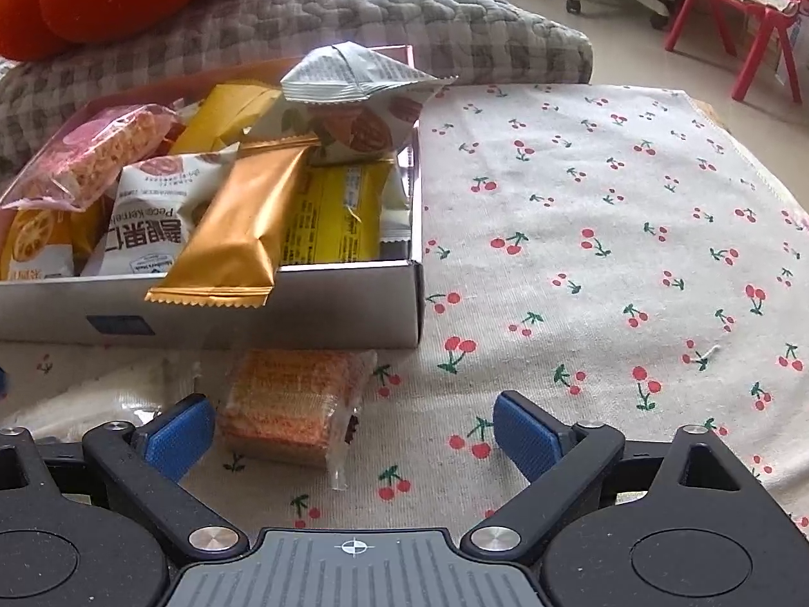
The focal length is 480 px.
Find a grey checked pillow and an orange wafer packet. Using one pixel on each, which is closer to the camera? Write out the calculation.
Grey checked pillow: pixel (355, 10), depth ≈ 31.7 cm
Orange wafer packet: pixel (301, 404), depth ≈ 15.2 cm
Compare the depths: 15.2 < 31.7
Closer to the camera: orange wafer packet
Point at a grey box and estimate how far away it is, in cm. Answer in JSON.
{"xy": [290, 307], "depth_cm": 16.9}
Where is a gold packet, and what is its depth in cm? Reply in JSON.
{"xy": [239, 230], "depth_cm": 15.9}
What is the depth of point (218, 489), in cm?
15.3
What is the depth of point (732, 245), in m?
0.19
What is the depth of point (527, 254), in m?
0.21
